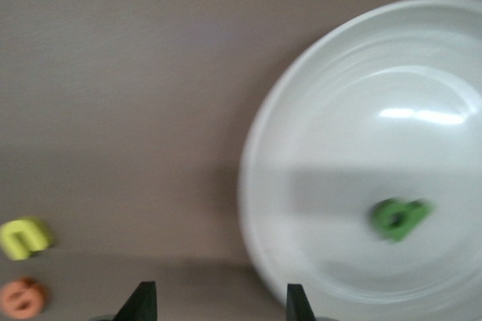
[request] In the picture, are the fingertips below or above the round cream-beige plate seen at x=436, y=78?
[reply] The fingertips appear below the round cream-beige plate seen at x=436, y=78 in the picture.
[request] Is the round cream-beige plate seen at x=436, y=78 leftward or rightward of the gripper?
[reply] Relative to the gripper, the round cream-beige plate seen at x=436, y=78 is on the right.
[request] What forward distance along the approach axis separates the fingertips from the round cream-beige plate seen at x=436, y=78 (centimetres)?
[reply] The axial distance from the jaws to the round cream-beige plate seen at x=436, y=78 is 3.0 centimetres.
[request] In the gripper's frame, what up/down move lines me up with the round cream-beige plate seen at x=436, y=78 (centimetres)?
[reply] The up/down move of the end effector in its own frame that lines it up with the round cream-beige plate seen at x=436, y=78 is 11.8 centimetres up.
